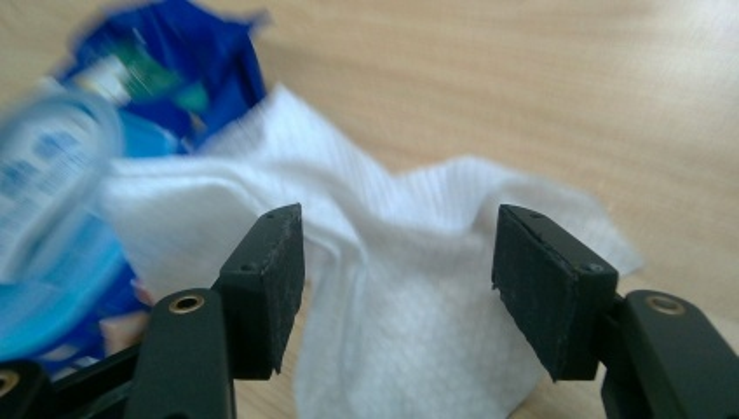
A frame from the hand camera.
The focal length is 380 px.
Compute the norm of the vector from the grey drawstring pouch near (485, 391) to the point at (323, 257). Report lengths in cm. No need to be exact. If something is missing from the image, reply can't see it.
can't see it

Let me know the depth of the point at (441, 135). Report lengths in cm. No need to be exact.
Close to 15 centimetres.

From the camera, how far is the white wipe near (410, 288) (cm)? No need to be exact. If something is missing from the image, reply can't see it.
The white wipe near (410, 288) sits about 11 centimetres away.

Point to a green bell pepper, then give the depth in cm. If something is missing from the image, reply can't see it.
can't see it

